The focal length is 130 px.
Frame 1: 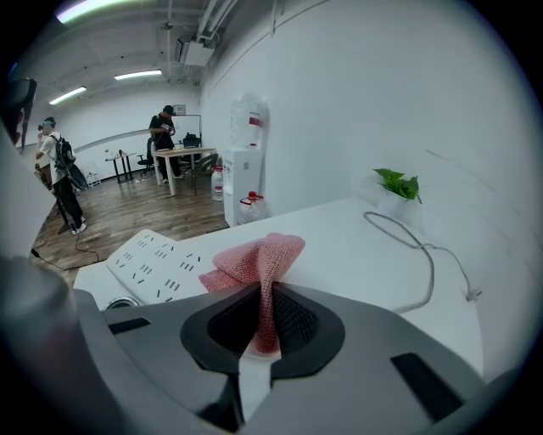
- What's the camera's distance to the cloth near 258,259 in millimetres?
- Approximately 116 mm.
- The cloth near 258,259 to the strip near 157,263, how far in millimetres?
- Approximately 120 mm.
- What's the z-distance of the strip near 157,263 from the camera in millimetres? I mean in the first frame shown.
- Approximately 116 mm.
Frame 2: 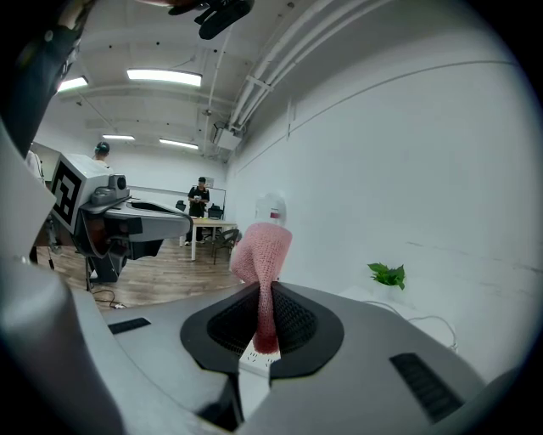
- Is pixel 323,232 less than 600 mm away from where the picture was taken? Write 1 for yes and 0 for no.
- 0
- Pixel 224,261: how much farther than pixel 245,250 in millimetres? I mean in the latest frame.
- Approximately 2419 mm.
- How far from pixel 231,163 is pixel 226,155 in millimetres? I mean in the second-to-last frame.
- Approximately 129 mm.
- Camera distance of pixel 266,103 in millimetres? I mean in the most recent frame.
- Approximately 2285 mm.
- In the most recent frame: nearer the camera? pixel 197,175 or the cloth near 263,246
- The cloth near 263,246.
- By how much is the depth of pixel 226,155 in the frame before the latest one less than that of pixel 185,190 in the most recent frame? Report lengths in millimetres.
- 3396 mm.
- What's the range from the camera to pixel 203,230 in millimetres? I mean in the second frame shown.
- Approximately 3906 mm.
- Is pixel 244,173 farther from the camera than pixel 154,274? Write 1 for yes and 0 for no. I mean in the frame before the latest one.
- 1
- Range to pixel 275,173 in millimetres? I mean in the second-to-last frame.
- Approximately 1046 mm.
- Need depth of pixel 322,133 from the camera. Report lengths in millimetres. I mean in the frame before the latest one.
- Approximately 633 mm.
